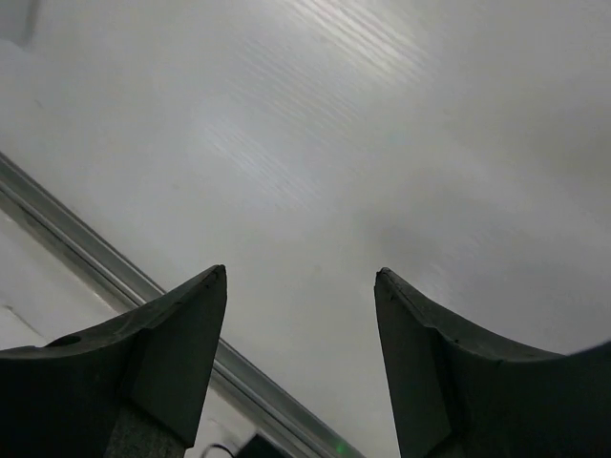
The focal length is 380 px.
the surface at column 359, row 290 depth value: 300 millimeters
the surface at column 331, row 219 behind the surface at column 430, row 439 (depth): 210 millimeters
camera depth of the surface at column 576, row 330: 253 millimeters
